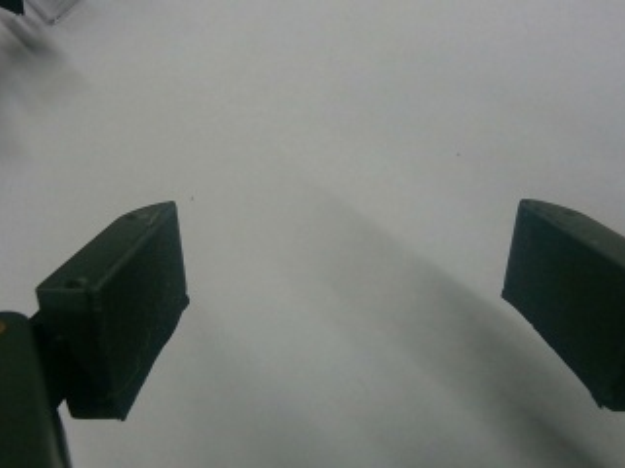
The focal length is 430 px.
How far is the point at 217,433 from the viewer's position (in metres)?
0.139

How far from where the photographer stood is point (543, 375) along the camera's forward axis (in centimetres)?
11.6

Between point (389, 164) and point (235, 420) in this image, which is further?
point (389, 164)

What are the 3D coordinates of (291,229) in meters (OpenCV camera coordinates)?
(-0.008, -0.002, 0.165)

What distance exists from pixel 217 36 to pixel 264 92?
2.52 inches

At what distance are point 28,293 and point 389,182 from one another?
17.2cm

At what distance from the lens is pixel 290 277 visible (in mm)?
156

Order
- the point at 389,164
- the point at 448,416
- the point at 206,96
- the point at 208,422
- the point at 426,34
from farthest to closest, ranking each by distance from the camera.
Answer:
the point at 206,96 → the point at 426,34 → the point at 389,164 → the point at 208,422 → the point at 448,416

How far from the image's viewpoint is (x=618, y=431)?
105mm

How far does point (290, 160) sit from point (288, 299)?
62mm

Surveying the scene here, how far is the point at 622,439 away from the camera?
4.11 inches

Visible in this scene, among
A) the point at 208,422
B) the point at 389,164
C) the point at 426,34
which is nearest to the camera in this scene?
the point at 208,422

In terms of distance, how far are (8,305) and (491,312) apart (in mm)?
208

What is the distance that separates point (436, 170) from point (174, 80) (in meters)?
0.158

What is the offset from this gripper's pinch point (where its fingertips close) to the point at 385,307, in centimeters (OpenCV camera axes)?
(1.4, 1.8, 2.7)

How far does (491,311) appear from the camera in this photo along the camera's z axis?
128 mm

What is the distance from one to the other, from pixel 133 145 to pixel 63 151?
51 millimetres

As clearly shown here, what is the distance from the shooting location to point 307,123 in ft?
0.616

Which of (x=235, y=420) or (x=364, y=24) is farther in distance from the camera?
(x=364, y=24)

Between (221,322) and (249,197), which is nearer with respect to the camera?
(221,322)

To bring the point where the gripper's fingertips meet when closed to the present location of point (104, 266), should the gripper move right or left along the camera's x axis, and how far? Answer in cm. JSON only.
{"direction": "left", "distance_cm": 4.5}

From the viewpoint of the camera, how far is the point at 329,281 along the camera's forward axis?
15.0 centimetres

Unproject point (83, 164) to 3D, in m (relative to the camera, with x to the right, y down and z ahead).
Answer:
(-0.123, -0.037, 0.228)

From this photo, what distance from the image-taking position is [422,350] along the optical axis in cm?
13.0

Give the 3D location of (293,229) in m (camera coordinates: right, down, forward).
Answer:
(-0.007, -0.002, 0.165)

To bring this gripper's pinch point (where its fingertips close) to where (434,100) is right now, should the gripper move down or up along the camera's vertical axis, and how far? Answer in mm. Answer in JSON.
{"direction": "up", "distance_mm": 61}

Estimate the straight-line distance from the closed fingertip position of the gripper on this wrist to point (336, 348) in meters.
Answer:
0.041
